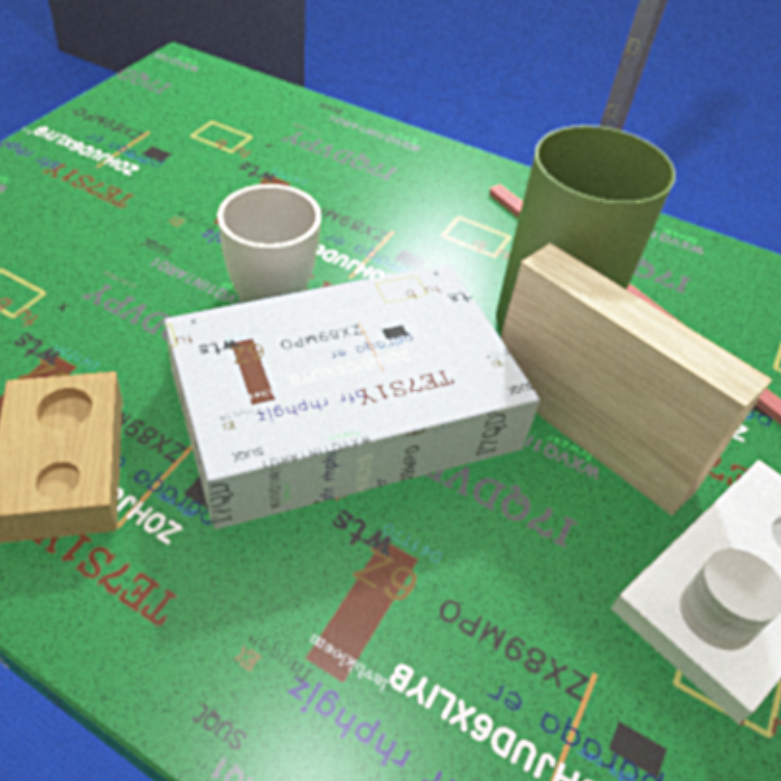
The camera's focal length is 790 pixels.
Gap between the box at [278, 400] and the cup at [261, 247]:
2.3 cm
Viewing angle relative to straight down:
41 deg
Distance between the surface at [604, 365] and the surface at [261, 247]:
20.5 cm
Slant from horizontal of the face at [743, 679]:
0 deg
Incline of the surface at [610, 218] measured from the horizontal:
90 deg
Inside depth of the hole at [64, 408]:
0.9 cm
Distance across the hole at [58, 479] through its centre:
2.2 cm
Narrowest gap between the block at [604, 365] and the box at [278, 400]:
0.7 cm
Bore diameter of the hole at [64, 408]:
3.0 cm
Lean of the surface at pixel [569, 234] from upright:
0 deg
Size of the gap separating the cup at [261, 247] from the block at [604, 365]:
12.6 cm
